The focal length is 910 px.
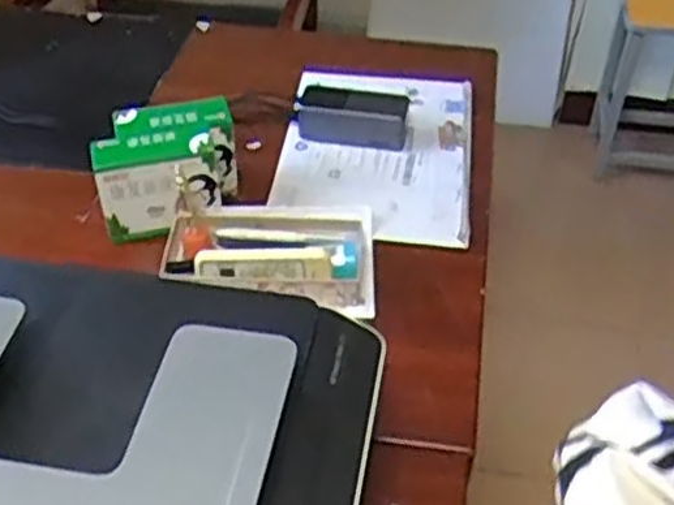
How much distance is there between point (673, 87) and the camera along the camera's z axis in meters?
2.65

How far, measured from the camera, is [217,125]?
99.3 cm

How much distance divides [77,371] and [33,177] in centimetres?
50.2

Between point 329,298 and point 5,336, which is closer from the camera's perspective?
point 5,336

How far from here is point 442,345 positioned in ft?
2.91

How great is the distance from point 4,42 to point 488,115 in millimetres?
690

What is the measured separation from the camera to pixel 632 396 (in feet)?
1.38

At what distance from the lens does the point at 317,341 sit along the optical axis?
2.301ft

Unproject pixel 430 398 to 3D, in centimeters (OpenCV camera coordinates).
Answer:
(8.7, 13.6, 84.7)

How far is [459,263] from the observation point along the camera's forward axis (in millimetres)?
979

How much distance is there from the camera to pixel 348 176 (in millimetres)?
1113

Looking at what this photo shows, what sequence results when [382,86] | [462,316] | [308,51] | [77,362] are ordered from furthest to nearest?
[308,51], [382,86], [462,316], [77,362]

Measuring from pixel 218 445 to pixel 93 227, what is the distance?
500 mm

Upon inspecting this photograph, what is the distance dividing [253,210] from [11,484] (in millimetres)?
494

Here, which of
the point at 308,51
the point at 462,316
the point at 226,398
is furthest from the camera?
the point at 308,51

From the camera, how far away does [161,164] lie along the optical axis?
3.041 feet

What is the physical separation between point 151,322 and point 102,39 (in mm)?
766

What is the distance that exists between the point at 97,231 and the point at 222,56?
0.39m

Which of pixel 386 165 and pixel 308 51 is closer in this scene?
pixel 386 165

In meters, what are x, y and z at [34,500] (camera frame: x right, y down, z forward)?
(-0.183, 0.151, 0.552)

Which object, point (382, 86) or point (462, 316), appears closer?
point (462, 316)

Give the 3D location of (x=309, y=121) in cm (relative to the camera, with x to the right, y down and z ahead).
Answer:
(-3.5, -16.6, 115.1)

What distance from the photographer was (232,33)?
1.34m
